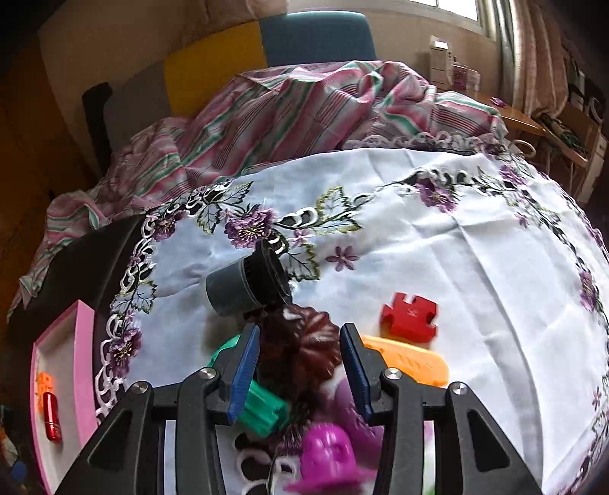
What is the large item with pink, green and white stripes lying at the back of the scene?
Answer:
It is a piece of striped fabric that has been left bunched up.
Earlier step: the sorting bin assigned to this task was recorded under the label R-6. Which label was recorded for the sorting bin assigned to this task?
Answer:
The sorting bin was recorded under the label R-6.
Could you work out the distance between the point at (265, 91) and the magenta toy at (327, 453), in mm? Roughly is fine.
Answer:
631 millimetres.
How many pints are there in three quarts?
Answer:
There are six pints in three quarts.
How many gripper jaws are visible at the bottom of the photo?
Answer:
Two jaws
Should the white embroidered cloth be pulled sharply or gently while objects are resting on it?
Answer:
Gently
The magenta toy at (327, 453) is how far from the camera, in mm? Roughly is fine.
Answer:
99 millimetres.
